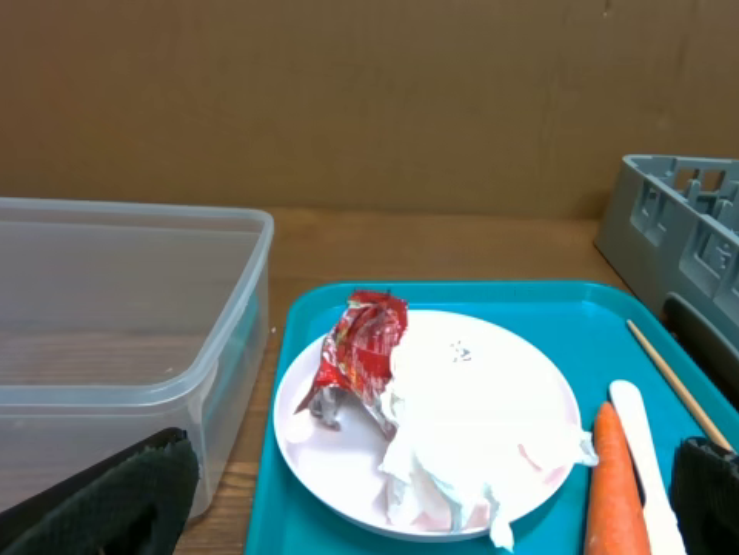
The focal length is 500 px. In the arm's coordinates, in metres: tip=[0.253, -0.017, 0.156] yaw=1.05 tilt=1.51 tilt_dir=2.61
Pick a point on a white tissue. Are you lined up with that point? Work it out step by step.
White tissue: pixel (459, 454)
Where the gripper would land if it went straight down: below the image
Offset right in the image ≈ 0.025 m
Offset up in the image ≈ 0.108 m
Image right, in the arm's axes = (cos(yaw), sin(yaw)) = (cos(1.05), sin(1.05)) = (0.498, 0.867)
Image up, in the arm's axes = (-sin(yaw), cos(yaw)) = (-0.867, 0.498)
Move = offset right × image right + offset up × image up = 0.025 × (0.498, 0.867) + 0.108 × (-0.867, 0.498) = (-0.081, 0.075) m
New position = tip + move = (0.253, -0.017) + (-0.081, 0.075) = (0.172, 0.058) m
Length of the move = √((-0.081)² + 0.075²) = 0.110 m
Lined up (within 0.02 m)? 0.110 ≥ 0.02, so no
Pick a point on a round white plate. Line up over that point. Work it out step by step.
Round white plate: pixel (333, 461)
Where the gripper would land if it went straight down: below the image
Offset right in the image ≈ -0.042 m
Offset up in the image ≈ 0.128 m
Image right, in the arm's axes = (cos(yaw), sin(yaw)) = (cos(1.05), sin(1.05)) = (0.498, 0.867)
Image up, in the arm's axes = (-sin(yaw), cos(yaw)) = (-0.867, 0.498)
Move = offset right × image right + offset up × image up = -0.042 × (0.498, 0.867) + 0.128 × (-0.867, 0.498) = (-0.132, 0.027) m
New position = tip + move = (0.253, -0.017) + (-0.132, 0.027) = (0.121, 0.010) m
Length of the move = √((-0.132)² + 0.027²) = 0.135 m
Lined up already (within 0.02 m)? 0.135 ≥ 0.02, so no
